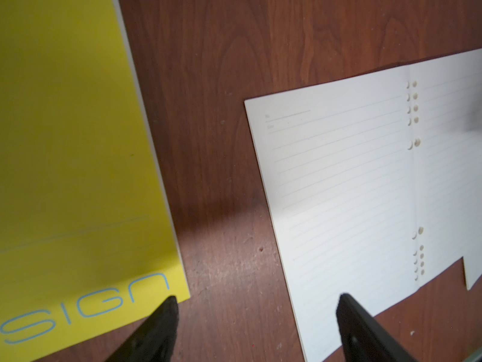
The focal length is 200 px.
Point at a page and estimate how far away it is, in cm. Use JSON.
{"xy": [332, 132], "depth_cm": 15.3}
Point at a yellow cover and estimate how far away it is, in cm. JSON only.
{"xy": [79, 265], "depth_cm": 10.6}
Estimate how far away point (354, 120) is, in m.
0.159
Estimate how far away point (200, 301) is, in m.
0.135
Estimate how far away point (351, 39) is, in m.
0.150
